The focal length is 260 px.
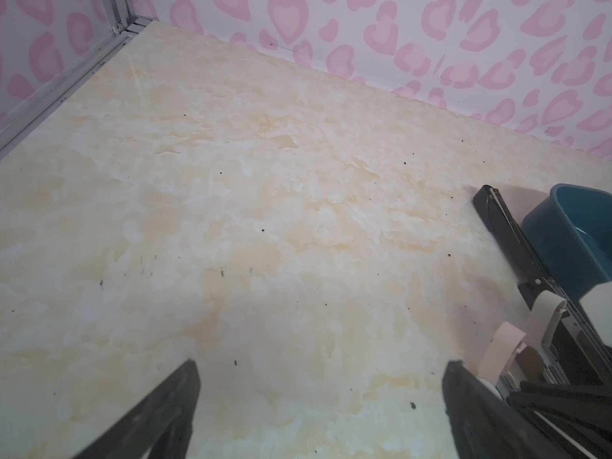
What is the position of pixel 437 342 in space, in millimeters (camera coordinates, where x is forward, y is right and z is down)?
(254, 134, 108)

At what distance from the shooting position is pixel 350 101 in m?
0.46

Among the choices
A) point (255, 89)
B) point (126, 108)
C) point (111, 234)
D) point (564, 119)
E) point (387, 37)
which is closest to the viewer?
point (111, 234)

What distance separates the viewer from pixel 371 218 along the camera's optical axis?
325mm

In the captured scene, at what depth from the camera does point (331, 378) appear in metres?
0.22

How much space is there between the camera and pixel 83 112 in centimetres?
32.0

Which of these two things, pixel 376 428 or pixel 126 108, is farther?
pixel 126 108

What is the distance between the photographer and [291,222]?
0.30m

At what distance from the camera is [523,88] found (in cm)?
51.9

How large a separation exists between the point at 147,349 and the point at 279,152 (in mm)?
253

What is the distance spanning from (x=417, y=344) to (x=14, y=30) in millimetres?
591

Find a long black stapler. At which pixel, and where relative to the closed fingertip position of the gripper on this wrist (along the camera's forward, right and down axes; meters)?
(509, 238), offset (0.236, 0.269, -0.039)

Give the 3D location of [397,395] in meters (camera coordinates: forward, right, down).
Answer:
(0.222, 0.081, 0.136)

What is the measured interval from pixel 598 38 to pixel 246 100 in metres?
0.64

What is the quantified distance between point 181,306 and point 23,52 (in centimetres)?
40.5

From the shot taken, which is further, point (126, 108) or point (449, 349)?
point (126, 108)

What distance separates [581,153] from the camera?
56.4cm

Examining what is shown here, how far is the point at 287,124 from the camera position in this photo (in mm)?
391
